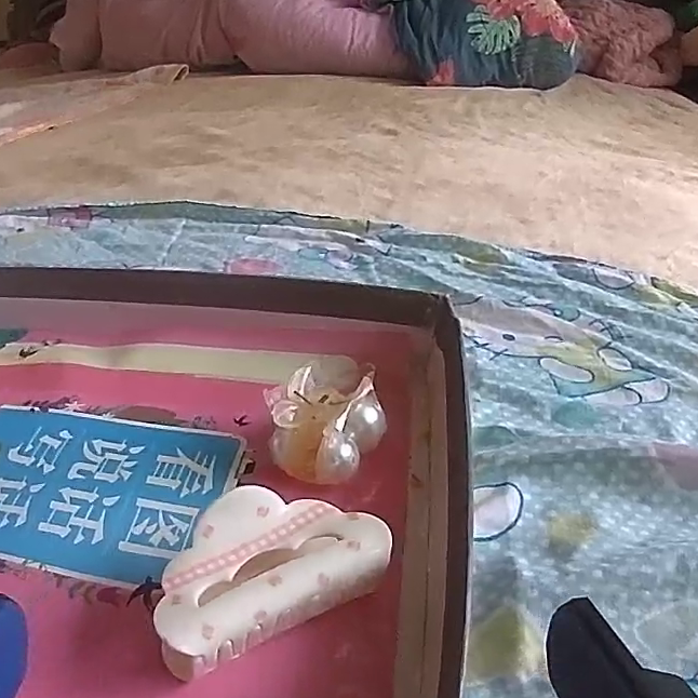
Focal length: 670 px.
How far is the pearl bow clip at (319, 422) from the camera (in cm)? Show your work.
Actual size ≈ 4.5 cm
Opposite edges: (272, 424), (387, 421)
Apparent size = √((387 - 272)² + (424 - 421)²) = 115 px
Distance = focal length × actual size / apparent size = 670 × 4.5 / 115 = 26.2 cm
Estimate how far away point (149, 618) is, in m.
0.20
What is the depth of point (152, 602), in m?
0.21
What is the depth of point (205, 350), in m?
0.33
